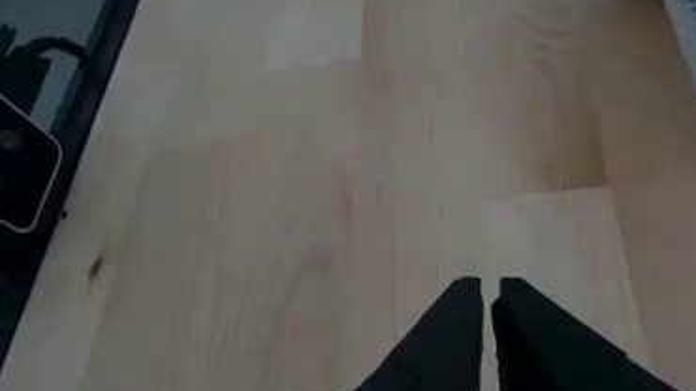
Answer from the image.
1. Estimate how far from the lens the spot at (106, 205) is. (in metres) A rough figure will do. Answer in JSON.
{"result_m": 0.25}
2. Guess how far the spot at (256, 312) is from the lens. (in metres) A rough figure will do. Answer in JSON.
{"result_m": 0.20}
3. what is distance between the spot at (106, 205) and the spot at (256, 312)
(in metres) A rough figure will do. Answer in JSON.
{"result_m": 0.09}
